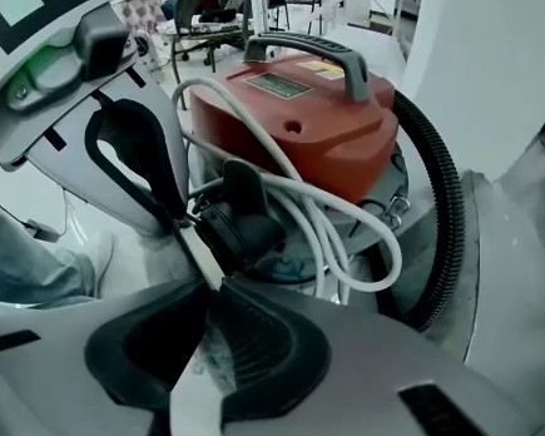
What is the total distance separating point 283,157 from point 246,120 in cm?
3.5

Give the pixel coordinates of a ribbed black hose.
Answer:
[442, 213]

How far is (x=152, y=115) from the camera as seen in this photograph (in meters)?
0.096

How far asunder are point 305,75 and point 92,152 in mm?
210

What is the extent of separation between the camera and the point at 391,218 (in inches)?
8.68

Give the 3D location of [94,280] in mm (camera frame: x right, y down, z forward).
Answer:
(-484, 208, 382)

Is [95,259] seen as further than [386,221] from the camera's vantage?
Yes

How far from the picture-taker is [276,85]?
0.509 feet

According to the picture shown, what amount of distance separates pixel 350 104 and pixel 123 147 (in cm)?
20.3

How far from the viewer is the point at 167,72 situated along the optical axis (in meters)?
0.988

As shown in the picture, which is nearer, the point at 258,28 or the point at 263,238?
the point at 263,238

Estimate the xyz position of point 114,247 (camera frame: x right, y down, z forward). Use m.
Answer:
(-0.476, 0.115, 0.455)

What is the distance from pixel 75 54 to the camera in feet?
0.125

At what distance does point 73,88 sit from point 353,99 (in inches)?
8.16

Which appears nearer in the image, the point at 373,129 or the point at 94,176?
the point at 94,176

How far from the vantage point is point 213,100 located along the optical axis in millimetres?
128

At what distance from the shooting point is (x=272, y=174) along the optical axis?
122mm

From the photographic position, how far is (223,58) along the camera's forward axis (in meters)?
1.111
